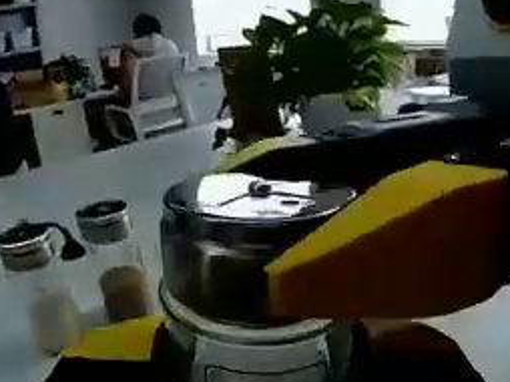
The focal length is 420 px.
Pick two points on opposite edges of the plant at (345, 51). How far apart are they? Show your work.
Real size: about 35.1 cm
Edges: (260, 51), (400, 51)
Size in pixels = 400 - 260 = 140 px
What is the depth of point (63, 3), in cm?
463.9
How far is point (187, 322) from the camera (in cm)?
8.3
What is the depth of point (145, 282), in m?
0.406
